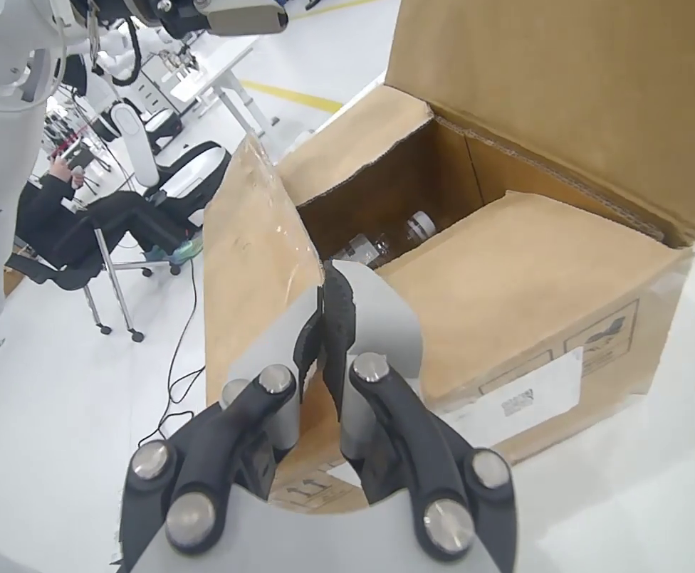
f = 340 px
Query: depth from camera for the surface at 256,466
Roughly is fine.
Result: Approximately 8cm.
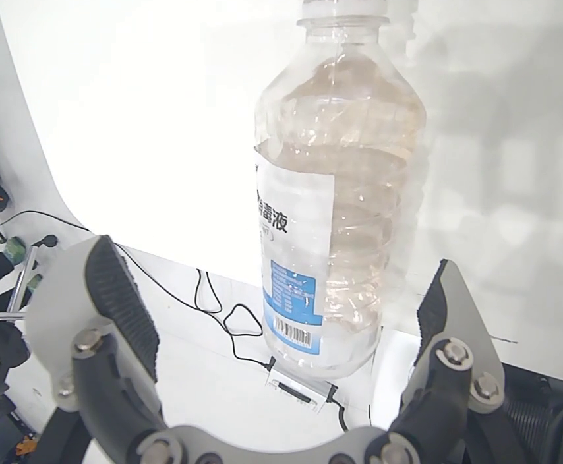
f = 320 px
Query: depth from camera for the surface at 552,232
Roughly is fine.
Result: Approximately 14cm.
